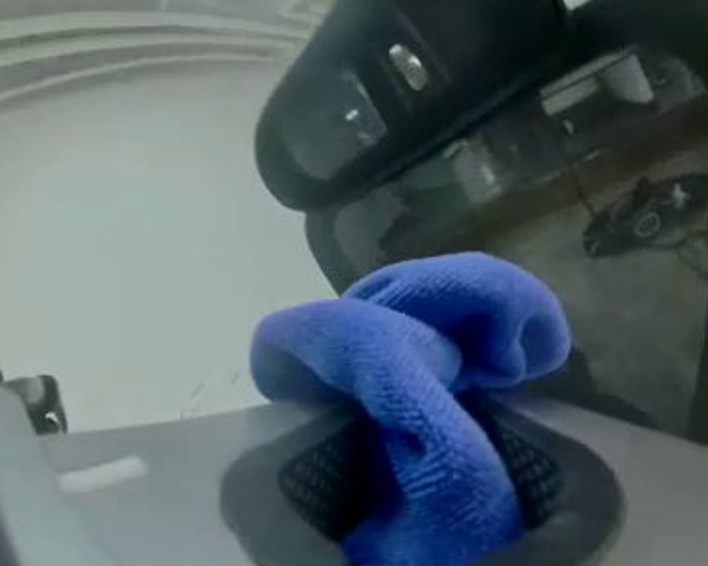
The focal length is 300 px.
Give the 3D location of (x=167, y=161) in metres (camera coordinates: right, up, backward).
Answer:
(-1.238, 0.724, -1.823)

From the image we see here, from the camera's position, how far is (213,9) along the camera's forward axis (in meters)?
1.758

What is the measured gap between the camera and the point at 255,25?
6.554 ft

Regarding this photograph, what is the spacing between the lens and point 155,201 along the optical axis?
5.606ft

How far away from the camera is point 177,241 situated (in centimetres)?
174.4

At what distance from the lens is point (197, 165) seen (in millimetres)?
1973

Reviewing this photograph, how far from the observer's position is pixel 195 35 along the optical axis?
1.752 metres

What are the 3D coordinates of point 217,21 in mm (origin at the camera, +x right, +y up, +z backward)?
(-1096, 1777, -1711)

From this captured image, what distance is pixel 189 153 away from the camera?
1949mm

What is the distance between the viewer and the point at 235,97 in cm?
236.0

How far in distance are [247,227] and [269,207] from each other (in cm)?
28.3

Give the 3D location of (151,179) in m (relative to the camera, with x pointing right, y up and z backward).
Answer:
(-1.259, 0.570, -1.720)

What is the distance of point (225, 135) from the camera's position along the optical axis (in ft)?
7.201
